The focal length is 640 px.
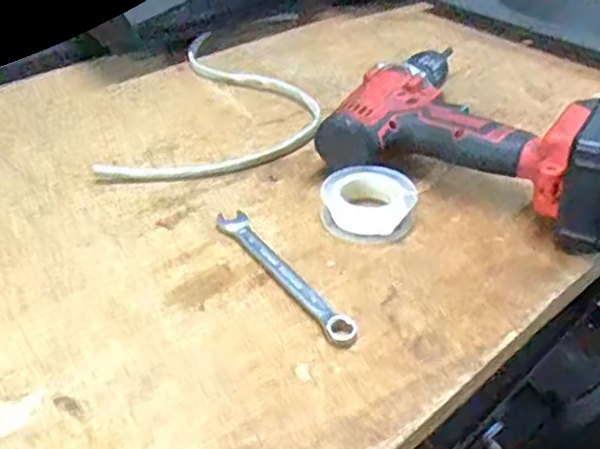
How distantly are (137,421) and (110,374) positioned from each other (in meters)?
0.034

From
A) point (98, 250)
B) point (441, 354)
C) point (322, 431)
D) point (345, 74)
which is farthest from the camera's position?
point (345, 74)

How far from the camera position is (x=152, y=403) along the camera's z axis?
30.2 centimetres

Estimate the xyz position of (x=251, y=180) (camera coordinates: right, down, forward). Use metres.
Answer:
(-0.035, -0.032, 0.466)

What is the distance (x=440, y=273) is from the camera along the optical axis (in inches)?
14.82

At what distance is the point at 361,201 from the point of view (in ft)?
1.346

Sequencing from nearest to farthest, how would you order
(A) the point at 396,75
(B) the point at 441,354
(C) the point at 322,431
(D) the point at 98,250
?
(C) the point at 322,431 < (B) the point at 441,354 < (D) the point at 98,250 < (A) the point at 396,75

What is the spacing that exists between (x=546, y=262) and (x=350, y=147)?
14.3 cm

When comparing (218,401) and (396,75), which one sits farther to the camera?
(396,75)

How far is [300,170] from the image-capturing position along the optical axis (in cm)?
47.4

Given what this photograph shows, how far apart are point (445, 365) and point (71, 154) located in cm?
33.0

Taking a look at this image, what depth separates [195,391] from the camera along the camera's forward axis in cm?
30.7

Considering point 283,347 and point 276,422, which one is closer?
point 276,422

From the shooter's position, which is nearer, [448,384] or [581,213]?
[448,384]

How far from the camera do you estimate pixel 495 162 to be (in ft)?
1.376

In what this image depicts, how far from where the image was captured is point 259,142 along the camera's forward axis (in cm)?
50.9

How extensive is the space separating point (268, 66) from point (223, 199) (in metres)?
0.253

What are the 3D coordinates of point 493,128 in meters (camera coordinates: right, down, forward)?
(0.128, -0.064, 0.428)

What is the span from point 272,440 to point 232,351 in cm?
5.8

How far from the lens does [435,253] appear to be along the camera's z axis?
0.394 m

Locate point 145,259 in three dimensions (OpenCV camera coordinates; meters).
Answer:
(-0.094, 0.021, 0.391)

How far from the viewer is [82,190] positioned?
1.499 ft

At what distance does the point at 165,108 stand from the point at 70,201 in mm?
156
